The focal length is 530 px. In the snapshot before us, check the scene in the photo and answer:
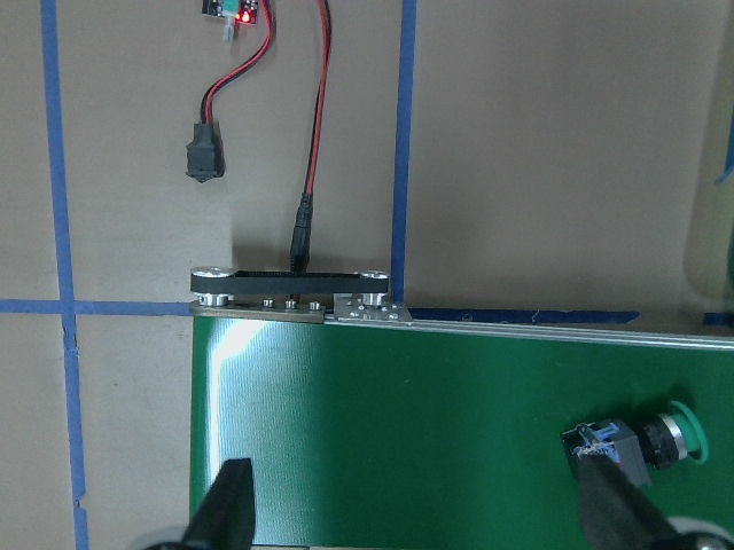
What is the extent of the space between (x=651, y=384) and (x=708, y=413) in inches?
1.71

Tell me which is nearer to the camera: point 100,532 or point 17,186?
point 17,186

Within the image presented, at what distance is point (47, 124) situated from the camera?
0.364 meters

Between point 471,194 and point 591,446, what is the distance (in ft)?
0.608

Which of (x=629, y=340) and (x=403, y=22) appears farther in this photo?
(x=403, y=22)

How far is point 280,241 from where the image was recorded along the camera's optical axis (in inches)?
15.12

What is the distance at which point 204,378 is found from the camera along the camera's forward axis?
1.068 feet

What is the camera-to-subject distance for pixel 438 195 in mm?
385

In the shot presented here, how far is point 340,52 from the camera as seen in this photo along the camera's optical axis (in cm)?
36.6

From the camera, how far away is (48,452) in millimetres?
401

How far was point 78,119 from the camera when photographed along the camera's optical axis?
0.365 m

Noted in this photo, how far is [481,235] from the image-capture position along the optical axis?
1.282 feet

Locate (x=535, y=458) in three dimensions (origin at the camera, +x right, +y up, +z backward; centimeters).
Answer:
(10.5, -11.6, -34.0)

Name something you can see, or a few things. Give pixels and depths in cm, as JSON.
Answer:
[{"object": "green button", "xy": [642, 441], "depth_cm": 32.9}]

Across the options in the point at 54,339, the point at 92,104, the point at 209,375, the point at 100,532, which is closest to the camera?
the point at 209,375

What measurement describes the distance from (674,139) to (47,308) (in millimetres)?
471

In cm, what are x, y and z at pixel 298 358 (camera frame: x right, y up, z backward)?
(-4.4, -4.9, -32.5)

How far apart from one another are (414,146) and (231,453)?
0.240 metres
